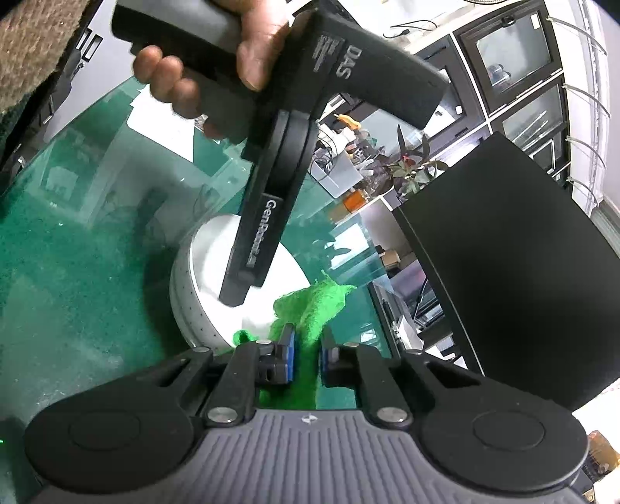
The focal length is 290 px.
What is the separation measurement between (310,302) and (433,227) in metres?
0.47

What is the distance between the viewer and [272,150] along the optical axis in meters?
0.11

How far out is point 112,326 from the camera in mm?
134

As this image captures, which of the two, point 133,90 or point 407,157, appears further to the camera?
point 407,157

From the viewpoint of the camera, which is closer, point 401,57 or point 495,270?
point 401,57

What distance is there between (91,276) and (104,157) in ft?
0.37

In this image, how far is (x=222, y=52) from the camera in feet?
0.37

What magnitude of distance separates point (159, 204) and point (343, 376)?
7.87 inches

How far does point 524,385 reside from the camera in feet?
0.99

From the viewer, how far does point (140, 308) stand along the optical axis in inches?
6.15

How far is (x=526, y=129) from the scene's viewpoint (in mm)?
1370

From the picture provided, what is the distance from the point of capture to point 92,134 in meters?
0.18

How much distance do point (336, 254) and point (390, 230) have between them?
169.7 centimetres

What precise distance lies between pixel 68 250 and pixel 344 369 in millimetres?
164

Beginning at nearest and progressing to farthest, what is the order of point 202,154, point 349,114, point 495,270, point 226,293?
point 226,293 < point 202,154 < point 495,270 < point 349,114

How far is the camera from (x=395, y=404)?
2.32 inches

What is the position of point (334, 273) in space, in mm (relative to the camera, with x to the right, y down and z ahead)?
(45, 15, 432)

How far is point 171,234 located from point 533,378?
0.49 m

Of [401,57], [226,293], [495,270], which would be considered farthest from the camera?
[495,270]

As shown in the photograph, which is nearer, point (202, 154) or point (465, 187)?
point (202, 154)

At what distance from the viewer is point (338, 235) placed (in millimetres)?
548

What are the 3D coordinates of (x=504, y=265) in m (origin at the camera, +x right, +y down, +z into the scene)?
(0.339, 0.003, 0.403)

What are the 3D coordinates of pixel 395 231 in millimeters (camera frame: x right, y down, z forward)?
(674, -239, 2067)
